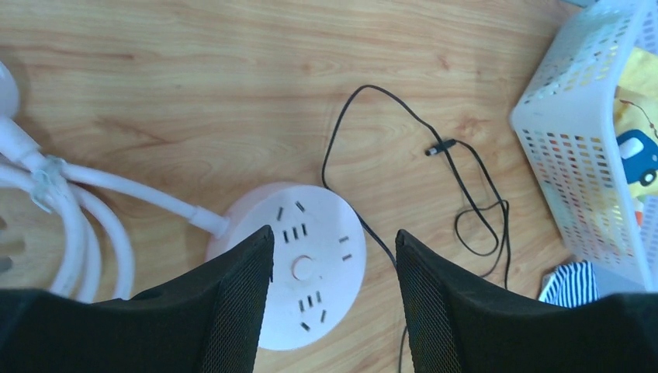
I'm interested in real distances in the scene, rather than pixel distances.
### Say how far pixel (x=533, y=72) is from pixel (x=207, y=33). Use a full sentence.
As the crow flies, pixel (x=533, y=72) to pixel (x=207, y=33) is 385 mm.

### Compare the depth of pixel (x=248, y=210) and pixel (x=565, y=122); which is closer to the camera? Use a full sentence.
Of the two, pixel (x=248, y=210) and pixel (x=565, y=122), the one nearest the camera is pixel (x=248, y=210).

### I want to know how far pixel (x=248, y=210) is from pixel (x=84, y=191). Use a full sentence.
The distance separating pixel (x=248, y=210) and pixel (x=84, y=191) is roughly 77 mm.

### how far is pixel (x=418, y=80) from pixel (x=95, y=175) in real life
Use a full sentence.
Between pixel (x=95, y=175) and pixel (x=418, y=80), the distance is 245 mm.

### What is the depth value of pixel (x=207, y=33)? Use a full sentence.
Seen from the camera, pixel (x=207, y=33) lies at a depth of 187 mm.

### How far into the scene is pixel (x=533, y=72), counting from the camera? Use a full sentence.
Along the camera's viewing axis, pixel (x=533, y=72) is 404 mm out.

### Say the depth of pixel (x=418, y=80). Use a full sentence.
The z-distance from the camera to pixel (x=418, y=80) is 289 mm.

